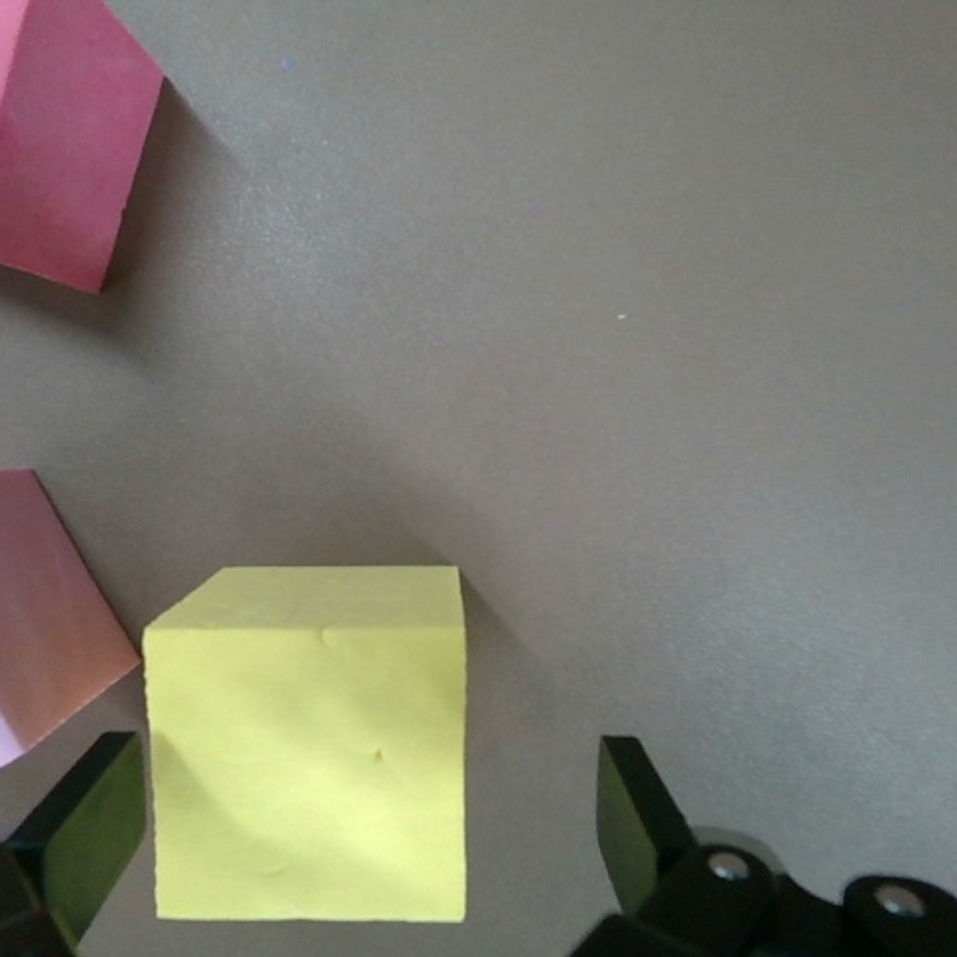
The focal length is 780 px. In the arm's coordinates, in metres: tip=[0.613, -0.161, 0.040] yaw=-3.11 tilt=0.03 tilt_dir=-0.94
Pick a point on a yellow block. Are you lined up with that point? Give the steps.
Yellow block: at (308, 742)
Going straight down, the gripper lands at: (370, 779)
Offset right in the image ~ -0.011 m
Offset up in the image ~ 0.014 m
Image right, in the arm's axes = (cos(yaw), sin(yaw)) = (cos(-3.11), sin(-3.11)) = (-1.000, -0.032)
Image up, in the arm's axes = (-sin(yaw), cos(yaw)) = (0.032, -1.000)
Move = offset right * image right + offset up * image up = -0.011 * (-1.000, -0.032) + 0.014 * (0.032, -1.000) = (0.011, -0.014) m
Target = tip + move = (0.613, -0.161) + (0.011, -0.014) = (0.624, -0.175) m
Length of the move = sqrt(0.011**2 + (-0.014)**2) = 0.018 m
Lined up (within 0.02 m)? 0.018 < 0.02, so yes
